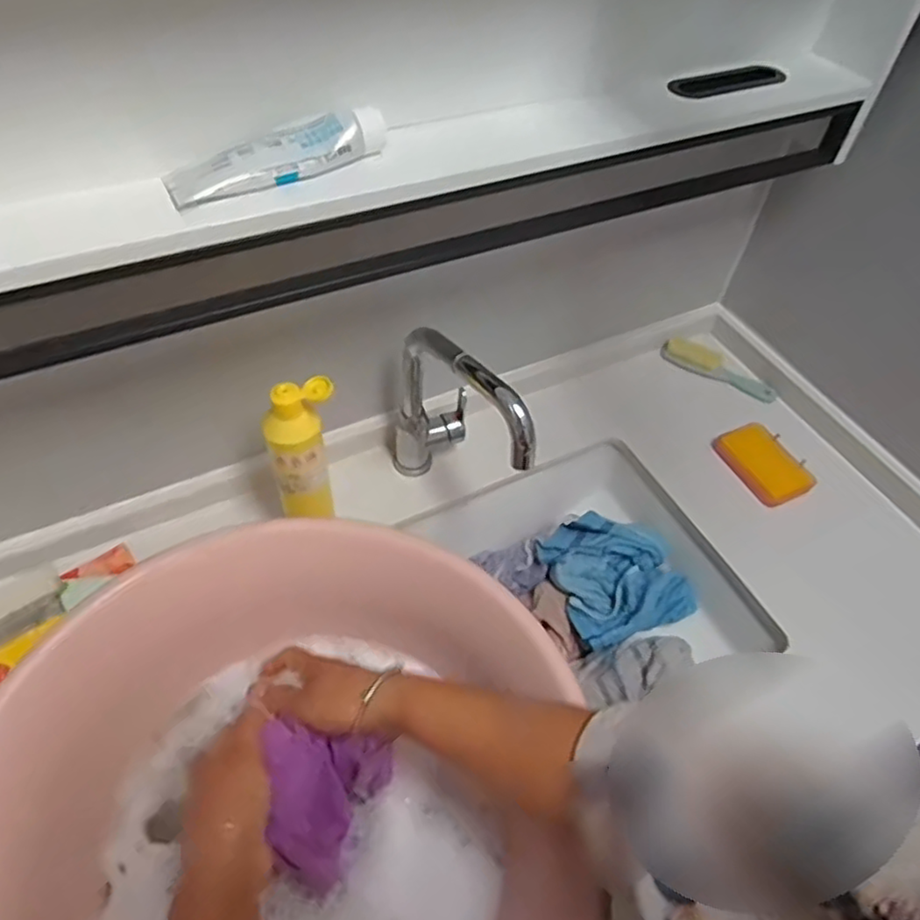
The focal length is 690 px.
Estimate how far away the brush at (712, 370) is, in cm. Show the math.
Edge pixels: (661, 346), (775, 393)
Real size across the line of sight ≈ 17.1 cm
Size in pixels = √((775 − 661)² + (393 − 346)²) = 123 px
Depth = focal length × real size / size in pixels = 690 × 17.1 / 123 = 95.9 cm
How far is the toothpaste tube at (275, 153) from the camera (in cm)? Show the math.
Edge pixels: (169, 195), (385, 123)
Real size across the line of sight ≈ 16.6 cm
Size in pixels = √((385 − 169)² + (195 − 123)²) = 228 px
Depth = focal length × real size / size in pixels = 690 × 16.6 / 228 = 50.2 cm
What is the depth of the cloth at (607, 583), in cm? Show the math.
Edge pixels: (585, 512), (644, 631)
Real size across the line of sight ≈ 16.1 cm
Size in pixels = √((644 − 585)² + (631 − 512)²) = 133 px
Depth = focal length × real size / size in pixels = 690 × 16.1 / 133 = 83.5 cm
